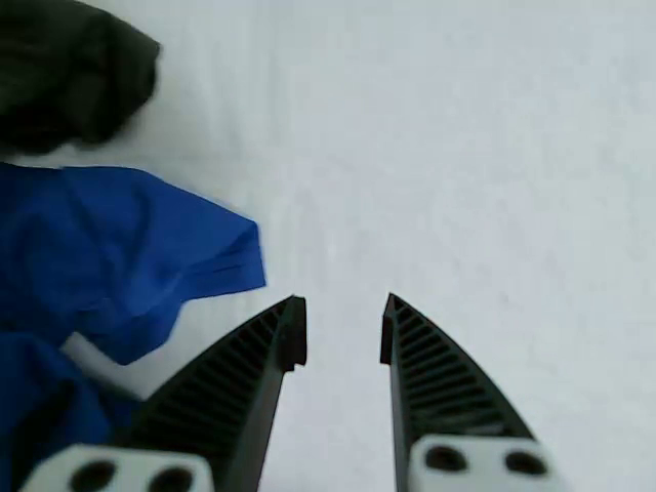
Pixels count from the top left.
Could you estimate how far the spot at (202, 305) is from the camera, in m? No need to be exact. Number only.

0.22

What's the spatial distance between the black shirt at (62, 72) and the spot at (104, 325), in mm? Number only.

99

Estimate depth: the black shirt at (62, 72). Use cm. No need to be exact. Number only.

17

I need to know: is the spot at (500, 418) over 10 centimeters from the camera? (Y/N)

N

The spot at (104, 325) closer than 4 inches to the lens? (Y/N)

N

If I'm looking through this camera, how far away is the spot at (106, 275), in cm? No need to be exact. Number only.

18

